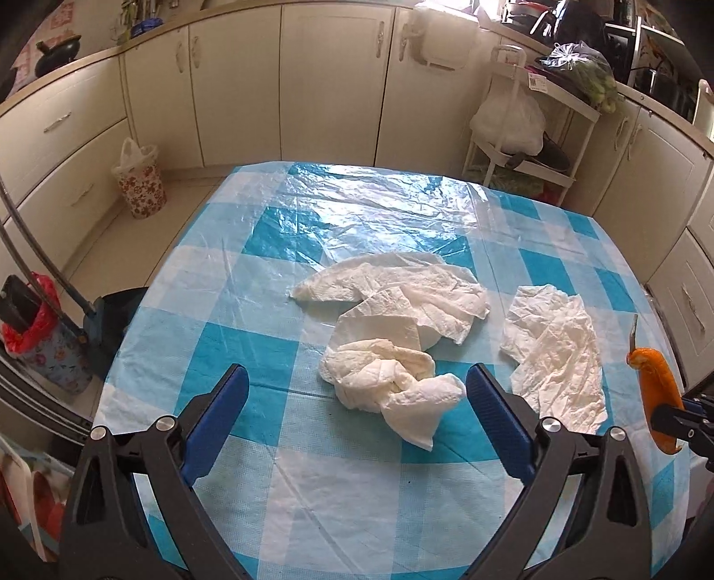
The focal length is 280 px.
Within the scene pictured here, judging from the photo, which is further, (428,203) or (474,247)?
(428,203)

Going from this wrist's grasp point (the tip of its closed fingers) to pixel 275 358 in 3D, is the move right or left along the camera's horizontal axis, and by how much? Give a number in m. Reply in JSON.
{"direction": "left", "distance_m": 0.040}

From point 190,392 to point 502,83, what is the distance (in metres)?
0.94

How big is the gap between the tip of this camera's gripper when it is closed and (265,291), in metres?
0.07

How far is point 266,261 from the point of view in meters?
0.17

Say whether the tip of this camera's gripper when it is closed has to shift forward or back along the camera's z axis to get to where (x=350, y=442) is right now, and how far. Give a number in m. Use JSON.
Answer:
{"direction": "back", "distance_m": 0.020}

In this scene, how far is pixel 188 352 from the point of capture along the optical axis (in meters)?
0.13

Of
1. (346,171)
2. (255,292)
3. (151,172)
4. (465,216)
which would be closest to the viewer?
(255,292)

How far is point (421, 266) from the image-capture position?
0.581 ft

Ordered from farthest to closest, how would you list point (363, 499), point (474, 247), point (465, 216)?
1. point (465, 216)
2. point (474, 247)
3. point (363, 499)

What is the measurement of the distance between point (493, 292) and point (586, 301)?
0.360ft

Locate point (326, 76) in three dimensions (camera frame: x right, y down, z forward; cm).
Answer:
(-9.7, -72.3, 72.1)

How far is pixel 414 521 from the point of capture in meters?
0.09

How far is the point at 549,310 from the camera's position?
0.16 meters

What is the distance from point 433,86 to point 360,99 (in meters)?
0.26

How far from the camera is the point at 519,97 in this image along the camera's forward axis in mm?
514

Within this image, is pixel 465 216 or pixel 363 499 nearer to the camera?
pixel 363 499

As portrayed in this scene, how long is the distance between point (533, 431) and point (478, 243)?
0.572 feet

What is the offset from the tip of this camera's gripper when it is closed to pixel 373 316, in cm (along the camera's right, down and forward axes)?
(1.0, -2.2, 0.7)

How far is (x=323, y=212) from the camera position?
0.700 ft

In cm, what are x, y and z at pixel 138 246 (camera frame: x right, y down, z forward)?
(-79.8, -16.0, 77.4)

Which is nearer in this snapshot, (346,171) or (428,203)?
(428,203)

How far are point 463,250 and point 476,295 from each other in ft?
0.16

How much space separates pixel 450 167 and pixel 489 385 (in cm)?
104.4

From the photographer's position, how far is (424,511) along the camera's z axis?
0.09m

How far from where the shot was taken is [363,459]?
106mm

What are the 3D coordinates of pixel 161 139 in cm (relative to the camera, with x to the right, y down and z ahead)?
(-84.7, -65.9, 84.8)
